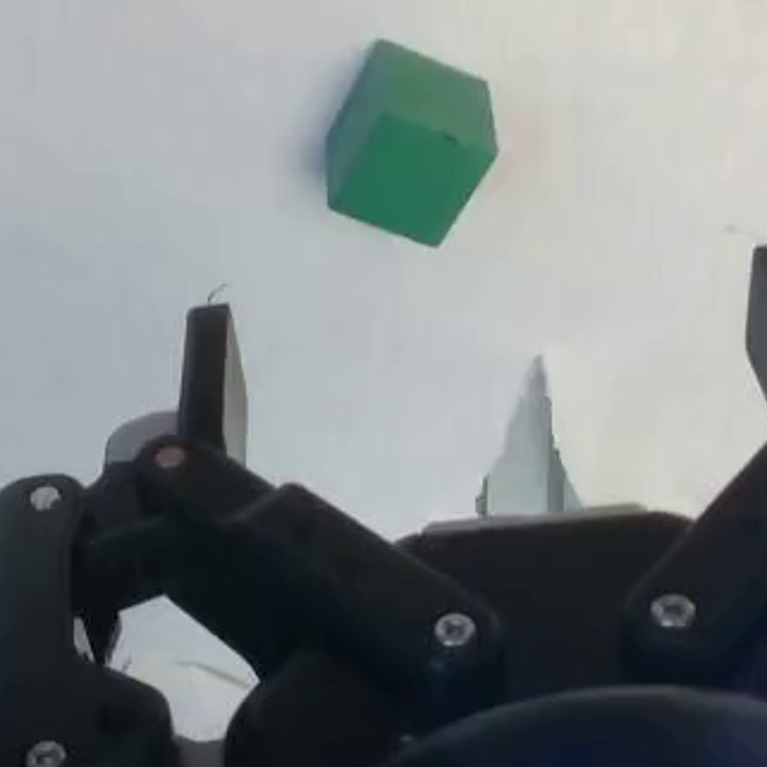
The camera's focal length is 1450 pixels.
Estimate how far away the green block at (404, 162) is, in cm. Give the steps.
Physical span ≈ 6.6 cm
Endpoints: (380, 225), (444, 65)
Span in pixels = √((444 − 380)² + (225 − 65)²) = 172 px
Distance from the camera = focal length × physical span ÷ span in pixels = 1450 × 6.6 ÷ 172 = 55.6 cm
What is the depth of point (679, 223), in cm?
62.8
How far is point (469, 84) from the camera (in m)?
0.568
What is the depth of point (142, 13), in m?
0.563
